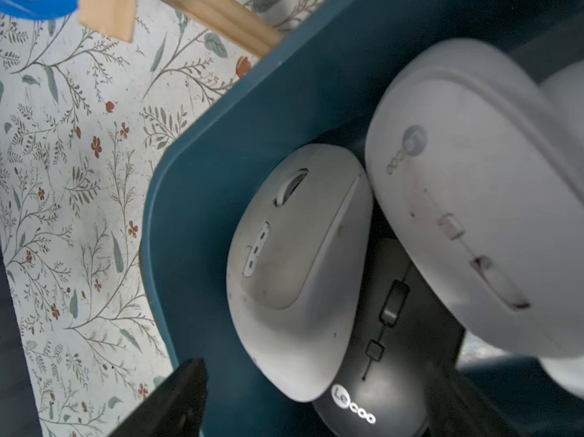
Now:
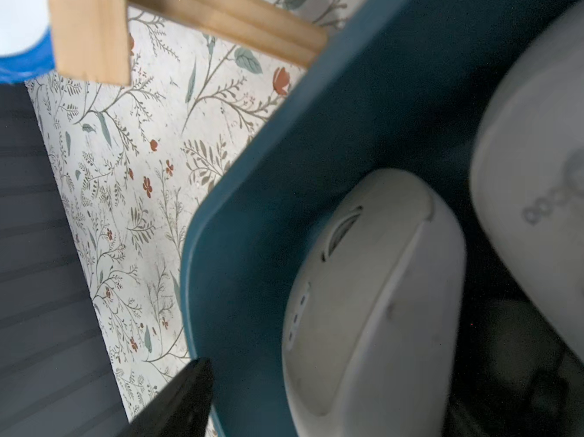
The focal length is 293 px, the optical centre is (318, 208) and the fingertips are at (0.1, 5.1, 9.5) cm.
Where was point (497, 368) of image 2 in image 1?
[374, 287]
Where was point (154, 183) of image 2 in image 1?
[105, 143]
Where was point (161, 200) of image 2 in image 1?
[110, 161]
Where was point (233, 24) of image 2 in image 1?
[211, 14]
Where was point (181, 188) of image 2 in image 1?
[135, 150]
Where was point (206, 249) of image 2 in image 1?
[168, 190]
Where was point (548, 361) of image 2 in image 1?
[400, 275]
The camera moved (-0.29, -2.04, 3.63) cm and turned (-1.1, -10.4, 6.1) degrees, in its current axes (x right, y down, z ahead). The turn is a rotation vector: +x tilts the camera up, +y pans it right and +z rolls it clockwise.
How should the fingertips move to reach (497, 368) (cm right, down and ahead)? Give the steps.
In image 1: (374, 287)
Lens distortion: small
Without the rotation = (374, 287) rotated by (1.1, 10.4, -6.1) degrees = (440, 276)
Disparity in y = 276 − 368 = -92 px
Pixels from centre = 276 − 208 = 68 px
Depth = (focal length × move down − pixels from centre × move ahead) / disparity = (293 × (-2.04) − 68 × 3.63) / (-92) = (-597.72 − 246.84) / (-92) = -844.56 / (-92) = 9.2 cm
Right of the camera ≈ 5.7 cm
Down from the camera ≈ 4.7 cm
Offset = (right, down, depth) − fingertips = (5.7, 4.7, 9.2) − (0.1, 5.1, 9.5) = (5.6, -0.4, -0.3) cm
Would the fingertips close on that exact spot? no
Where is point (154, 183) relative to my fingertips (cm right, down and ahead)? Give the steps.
In image 1: (105, 143)
Lens distortion: small, but non-square pixels can throw off triangulation
Estimated depth ≈ 25.2 cm
Right of the camera = (x − centre x) × depth / focal length = (154 − 318) × 25.2 / 293 = -14.1 cm
Down from the camera = (y − centre y) × depth / focal length = (183 − 208) × 25.2 / 293 = -2.2 cm
Offset = (right, down, depth) − fingertips = (-14.1, -2.2, 25.2) − (0.1, 5.1, 9.5) = (-14.2, -7.3, 15.7) cm
Would the fingertips close on that exact spot? no
